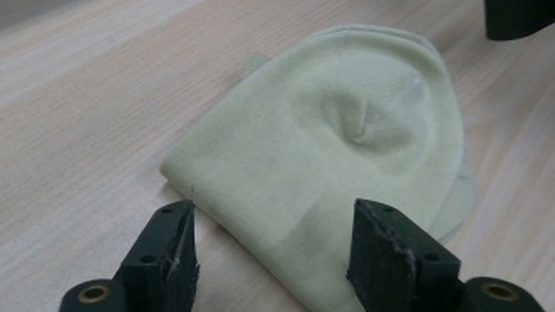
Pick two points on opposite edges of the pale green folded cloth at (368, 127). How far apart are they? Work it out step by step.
Actual size ≈ 9.6 cm
Endpoints: (253, 255), (436, 54)
Size in the image = √((436 − 253)² + (255 − 54)²) = 272 px
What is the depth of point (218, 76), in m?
0.149
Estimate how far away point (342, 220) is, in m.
0.102
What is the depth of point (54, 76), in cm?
13.7
